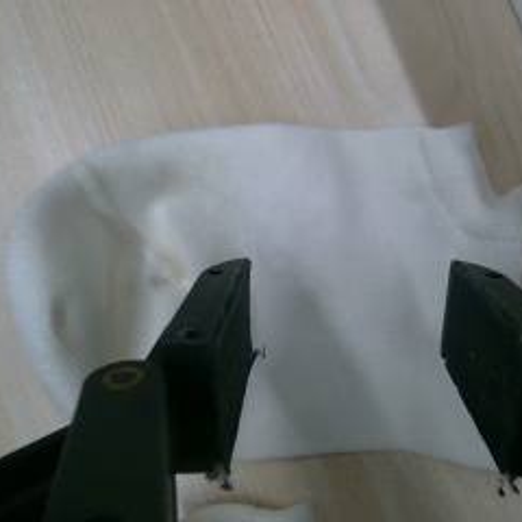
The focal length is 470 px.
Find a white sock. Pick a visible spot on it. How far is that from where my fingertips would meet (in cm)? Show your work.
Where the fingertips would meet: pixel (339, 288), depth ≈ 11.2 cm
White sock: pixel (331, 316), depth ≈ 12.5 cm
Ahead = object depth - fingertip depth = 12.5 - 11.2 = 1.3 cm
Right of the fingertips ≈ -0.1 cm
Down from the fingertips ≈ 0.8 cm
Total distance = √(ahead² + right² + down²) = √(1.3² + (-0.1)² + 0.8²) = 1.5 cm
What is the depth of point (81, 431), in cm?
5.7
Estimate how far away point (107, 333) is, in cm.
11.3
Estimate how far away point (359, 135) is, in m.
0.13
